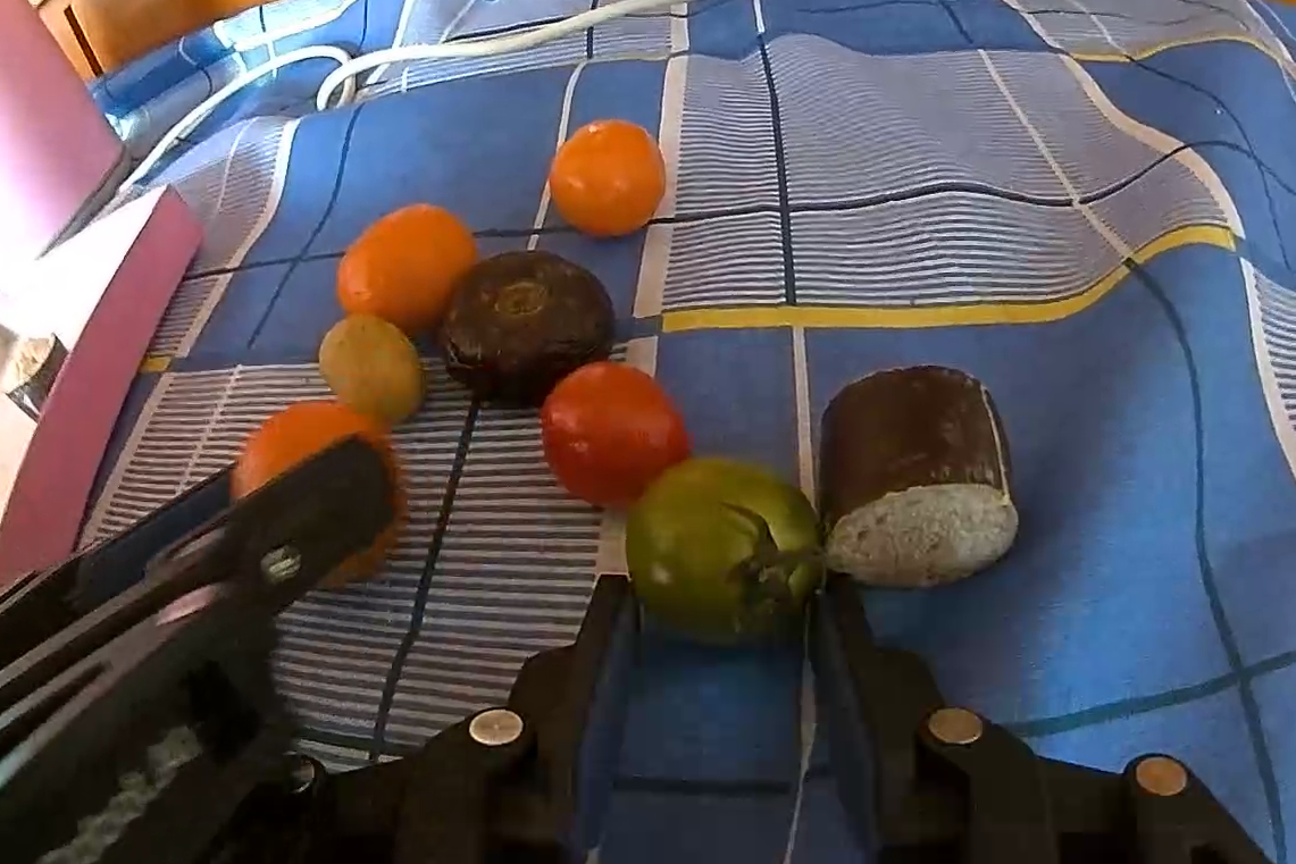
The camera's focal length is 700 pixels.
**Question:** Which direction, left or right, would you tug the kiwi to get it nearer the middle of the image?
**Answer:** right

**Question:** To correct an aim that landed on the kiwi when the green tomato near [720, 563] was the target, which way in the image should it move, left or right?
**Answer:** right

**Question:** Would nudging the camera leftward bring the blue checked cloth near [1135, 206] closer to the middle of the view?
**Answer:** no

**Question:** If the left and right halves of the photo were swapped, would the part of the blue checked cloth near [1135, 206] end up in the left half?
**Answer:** yes

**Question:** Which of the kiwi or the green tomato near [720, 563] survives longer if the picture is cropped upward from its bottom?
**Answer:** the kiwi

